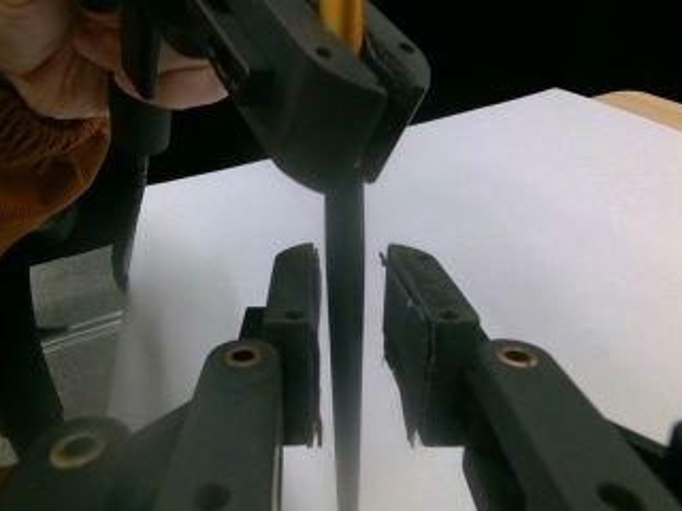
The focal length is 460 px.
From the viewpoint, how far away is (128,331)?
1.013 ft

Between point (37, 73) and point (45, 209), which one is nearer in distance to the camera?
point (37, 73)

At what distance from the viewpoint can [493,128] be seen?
1.619 feet

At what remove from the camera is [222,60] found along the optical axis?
91 millimetres

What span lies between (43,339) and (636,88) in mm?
1665

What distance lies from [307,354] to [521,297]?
0.247 metres

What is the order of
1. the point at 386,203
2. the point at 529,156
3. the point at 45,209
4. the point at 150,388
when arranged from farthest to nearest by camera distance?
the point at 529,156 → the point at 386,203 → the point at 150,388 → the point at 45,209

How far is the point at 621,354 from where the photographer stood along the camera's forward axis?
250 mm

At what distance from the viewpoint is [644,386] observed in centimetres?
23.4

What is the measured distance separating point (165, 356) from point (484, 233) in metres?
0.241

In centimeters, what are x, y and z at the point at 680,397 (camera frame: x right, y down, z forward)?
(15.9, 6.7, 22.7)

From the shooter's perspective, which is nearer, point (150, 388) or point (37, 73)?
point (37, 73)

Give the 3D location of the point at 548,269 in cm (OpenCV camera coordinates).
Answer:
(13.4, 0.9, 31.0)

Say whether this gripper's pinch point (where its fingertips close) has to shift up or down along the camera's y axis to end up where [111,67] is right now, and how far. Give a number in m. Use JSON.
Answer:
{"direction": "up", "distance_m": 0.072}

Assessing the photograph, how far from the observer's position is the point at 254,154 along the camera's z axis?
0.878 m

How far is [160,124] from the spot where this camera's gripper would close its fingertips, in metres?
0.115

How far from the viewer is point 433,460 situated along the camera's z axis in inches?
8.45

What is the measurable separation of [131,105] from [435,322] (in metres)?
0.153

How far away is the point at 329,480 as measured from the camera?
212 millimetres

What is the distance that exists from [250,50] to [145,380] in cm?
24.0

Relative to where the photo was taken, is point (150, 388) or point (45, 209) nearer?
point (45, 209)

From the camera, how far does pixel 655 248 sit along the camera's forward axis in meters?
0.314

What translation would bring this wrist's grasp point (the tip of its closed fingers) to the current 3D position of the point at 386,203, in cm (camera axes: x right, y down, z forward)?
(3.7, -5.1, 28.9)

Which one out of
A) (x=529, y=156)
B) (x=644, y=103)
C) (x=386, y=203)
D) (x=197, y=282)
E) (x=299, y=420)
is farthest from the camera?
(x=644, y=103)

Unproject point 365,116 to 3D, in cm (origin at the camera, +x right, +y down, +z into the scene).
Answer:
(0.4, -2.3, 7.5)

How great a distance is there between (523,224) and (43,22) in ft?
1.038

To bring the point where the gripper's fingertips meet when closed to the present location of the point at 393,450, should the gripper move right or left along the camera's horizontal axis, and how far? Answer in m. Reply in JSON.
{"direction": "right", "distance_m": 0.023}
